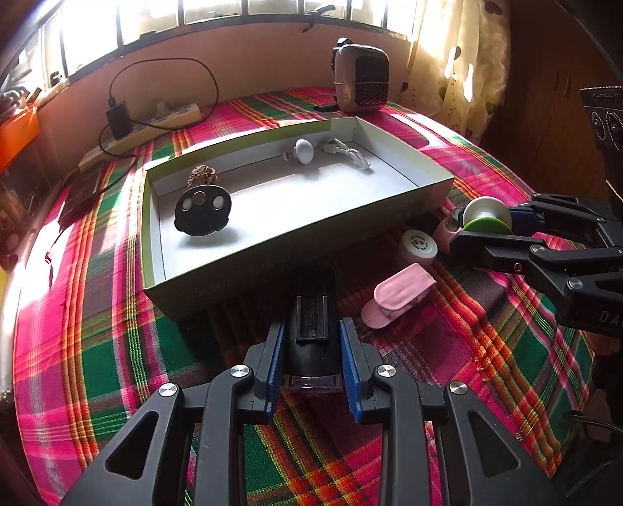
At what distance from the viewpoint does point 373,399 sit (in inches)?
2.74

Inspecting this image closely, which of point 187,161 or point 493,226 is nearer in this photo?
point 493,226

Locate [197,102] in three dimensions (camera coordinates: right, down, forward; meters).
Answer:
(-0.255, -0.365, 0.404)

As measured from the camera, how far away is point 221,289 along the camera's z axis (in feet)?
0.417

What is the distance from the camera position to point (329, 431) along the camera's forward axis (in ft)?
0.317

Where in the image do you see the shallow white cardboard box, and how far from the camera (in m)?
(389, 211), 0.157 m

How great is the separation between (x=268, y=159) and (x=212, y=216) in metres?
0.111

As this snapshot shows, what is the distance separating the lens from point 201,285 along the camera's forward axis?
4.56 inches

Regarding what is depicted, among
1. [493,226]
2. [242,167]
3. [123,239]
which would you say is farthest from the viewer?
[242,167]

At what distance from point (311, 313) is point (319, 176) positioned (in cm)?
14.9

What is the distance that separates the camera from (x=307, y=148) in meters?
0.217

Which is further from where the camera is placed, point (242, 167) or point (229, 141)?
point (242, 167)

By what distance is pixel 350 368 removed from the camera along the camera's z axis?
0.277ft

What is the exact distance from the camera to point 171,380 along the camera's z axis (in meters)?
0.107

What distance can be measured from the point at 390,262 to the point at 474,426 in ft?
0.403

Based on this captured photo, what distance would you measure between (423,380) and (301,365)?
0.069 m

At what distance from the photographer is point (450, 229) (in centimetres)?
15.9

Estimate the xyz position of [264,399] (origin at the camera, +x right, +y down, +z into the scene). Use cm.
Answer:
(-1.5, 4.5, 6.9)
